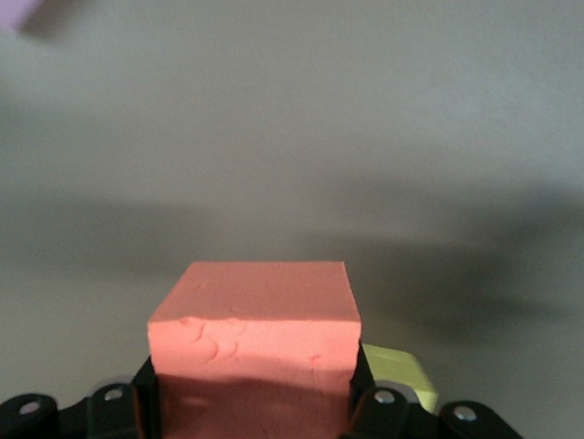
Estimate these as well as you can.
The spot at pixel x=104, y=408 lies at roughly 10.8 cm from the camera.
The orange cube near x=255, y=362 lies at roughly 12.5 cm from the camera.
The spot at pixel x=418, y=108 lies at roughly 33.8 cm from the camera.
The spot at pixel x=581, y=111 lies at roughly 34.8 cm from the camera.
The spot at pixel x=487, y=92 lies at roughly 33.9 cm from the camera.
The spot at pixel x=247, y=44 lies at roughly 31.6 cm from the camera.
